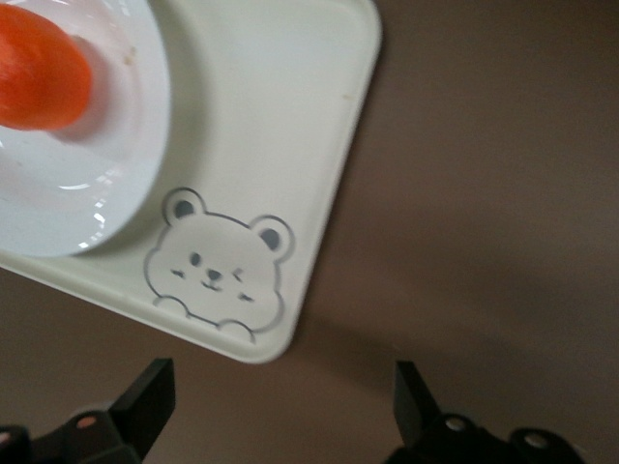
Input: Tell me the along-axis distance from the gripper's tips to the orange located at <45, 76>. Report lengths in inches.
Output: 3.4 inches
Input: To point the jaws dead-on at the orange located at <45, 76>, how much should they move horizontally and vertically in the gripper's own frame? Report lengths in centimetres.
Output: 15.5 centimetres left; 14.9 centimetres up
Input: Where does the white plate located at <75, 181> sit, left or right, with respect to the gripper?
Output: left
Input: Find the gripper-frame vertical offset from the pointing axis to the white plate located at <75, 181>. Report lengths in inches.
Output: 3.4 inches up
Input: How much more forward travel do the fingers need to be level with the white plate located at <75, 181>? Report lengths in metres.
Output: 0.137 metres
